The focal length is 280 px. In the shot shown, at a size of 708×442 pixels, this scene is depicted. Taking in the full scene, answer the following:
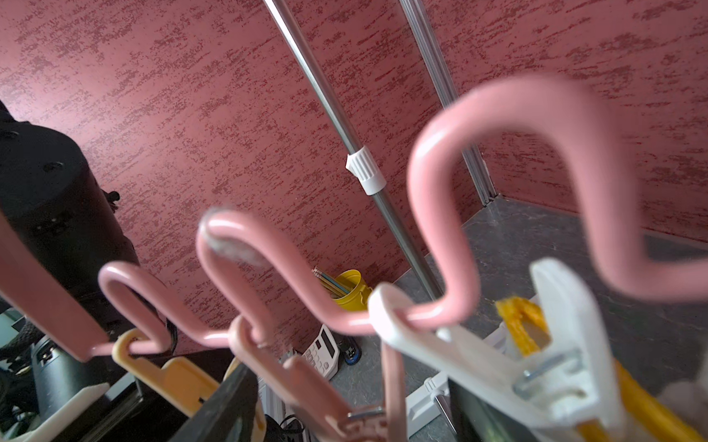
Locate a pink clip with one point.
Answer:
[346,407]

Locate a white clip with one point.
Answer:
[562,361]

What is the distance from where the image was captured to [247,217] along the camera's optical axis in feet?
0.23

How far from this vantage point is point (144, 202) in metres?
0.61

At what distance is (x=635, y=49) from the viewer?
389 mm

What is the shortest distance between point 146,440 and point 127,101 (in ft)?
2.13

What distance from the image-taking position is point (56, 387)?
0.14 m

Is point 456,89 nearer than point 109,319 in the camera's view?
No

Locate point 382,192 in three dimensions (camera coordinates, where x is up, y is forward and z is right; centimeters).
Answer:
(3.2, 33.6, 3.4)

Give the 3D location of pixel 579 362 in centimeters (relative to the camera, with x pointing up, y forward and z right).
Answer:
(-3.1, 6.7, 5.4)

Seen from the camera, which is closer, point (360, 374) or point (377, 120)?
point (360, 374)

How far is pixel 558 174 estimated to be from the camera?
0.63m

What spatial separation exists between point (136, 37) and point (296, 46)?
0.49m

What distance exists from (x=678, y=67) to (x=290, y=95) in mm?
647

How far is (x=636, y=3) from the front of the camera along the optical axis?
360 mm

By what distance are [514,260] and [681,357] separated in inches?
10.95

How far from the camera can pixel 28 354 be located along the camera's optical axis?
0.488 ft

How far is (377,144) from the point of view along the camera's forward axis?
74.7 cm

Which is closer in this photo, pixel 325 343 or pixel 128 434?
pixel 128 434
